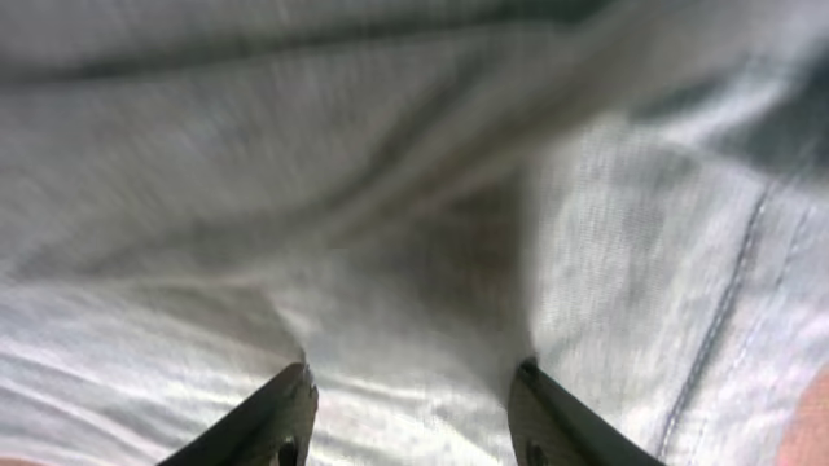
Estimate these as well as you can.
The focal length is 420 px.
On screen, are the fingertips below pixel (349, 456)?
No.
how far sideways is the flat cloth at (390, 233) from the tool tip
Left 0.4cm.
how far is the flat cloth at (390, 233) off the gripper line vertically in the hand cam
Up 3.8cm.
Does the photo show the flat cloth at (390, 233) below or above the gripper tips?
Above.
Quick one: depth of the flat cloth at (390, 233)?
7.9cm.
